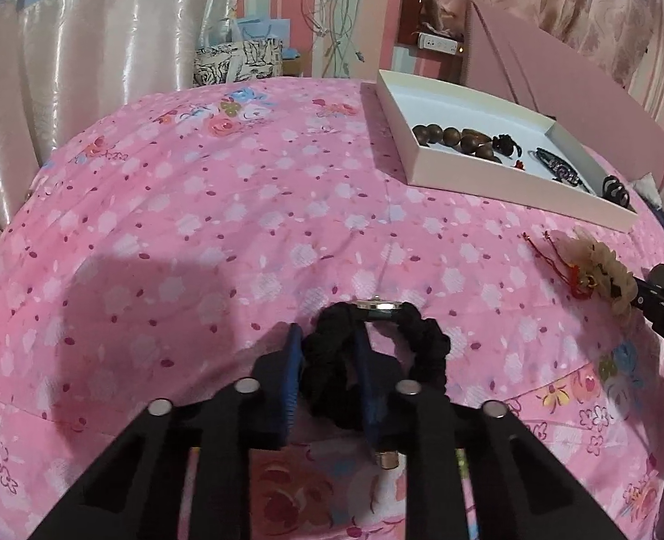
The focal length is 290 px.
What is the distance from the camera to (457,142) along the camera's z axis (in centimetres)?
24.6

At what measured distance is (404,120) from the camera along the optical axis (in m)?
0.21

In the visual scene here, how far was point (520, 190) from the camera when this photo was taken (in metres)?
0.20

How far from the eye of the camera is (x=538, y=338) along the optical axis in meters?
0.13

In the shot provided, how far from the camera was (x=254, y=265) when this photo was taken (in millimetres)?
146

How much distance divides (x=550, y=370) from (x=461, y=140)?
0.22 m

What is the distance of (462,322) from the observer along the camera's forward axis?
13.6 cm

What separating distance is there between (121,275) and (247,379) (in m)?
0.11

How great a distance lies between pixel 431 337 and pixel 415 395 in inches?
2.01

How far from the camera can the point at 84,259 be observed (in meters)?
0.12

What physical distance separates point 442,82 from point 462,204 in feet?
0.84

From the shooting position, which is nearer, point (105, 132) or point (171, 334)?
point (171, 334)

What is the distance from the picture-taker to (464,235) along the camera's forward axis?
17.7 cm

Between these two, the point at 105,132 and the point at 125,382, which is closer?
the point at 125,382

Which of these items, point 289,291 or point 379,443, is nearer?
point 379,443

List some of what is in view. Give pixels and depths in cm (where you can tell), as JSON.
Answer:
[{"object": "cream fluffy scrunchie", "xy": [609, 269]}, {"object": "brown bead bracelet", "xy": [455, 140]}, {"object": "pink floral bedspread", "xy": [187, 227], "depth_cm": 15.7}, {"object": "shallow white tray", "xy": [504, 185], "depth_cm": 19.4}, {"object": "red string", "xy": [576, 282]}, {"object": "black scrunchie", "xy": [429, 346], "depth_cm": 11.7}]

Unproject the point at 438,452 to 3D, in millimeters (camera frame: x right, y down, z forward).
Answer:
(24, 41, 52)

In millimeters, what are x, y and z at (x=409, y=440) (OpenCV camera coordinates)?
(20, 44, 63)
